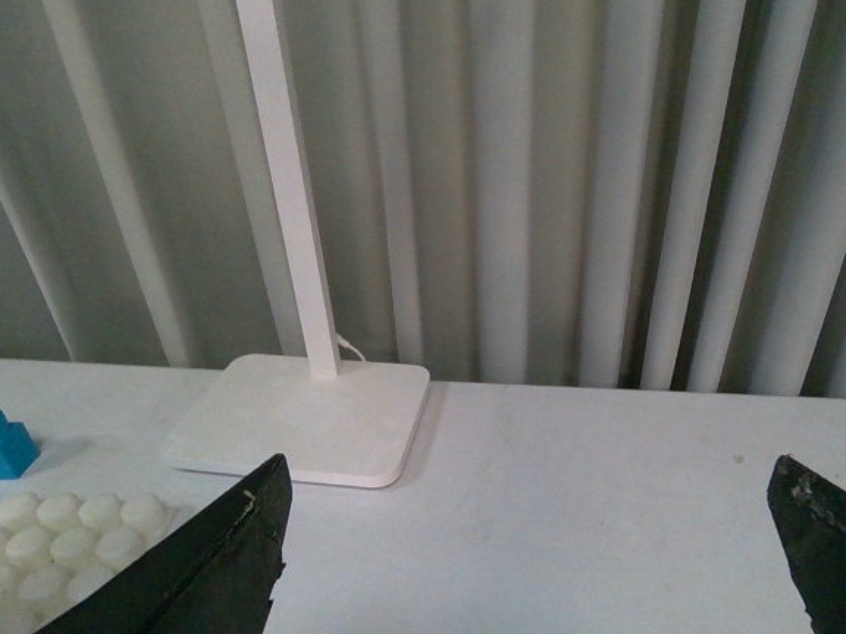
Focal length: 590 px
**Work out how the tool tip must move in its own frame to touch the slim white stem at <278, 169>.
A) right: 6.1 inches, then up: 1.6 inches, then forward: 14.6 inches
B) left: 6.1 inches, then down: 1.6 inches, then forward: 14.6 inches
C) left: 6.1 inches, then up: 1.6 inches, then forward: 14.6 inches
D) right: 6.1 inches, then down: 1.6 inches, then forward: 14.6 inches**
B

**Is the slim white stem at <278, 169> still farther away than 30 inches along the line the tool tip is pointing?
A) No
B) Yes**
A

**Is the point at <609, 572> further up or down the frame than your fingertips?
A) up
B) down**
B

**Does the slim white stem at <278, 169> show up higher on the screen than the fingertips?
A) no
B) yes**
B

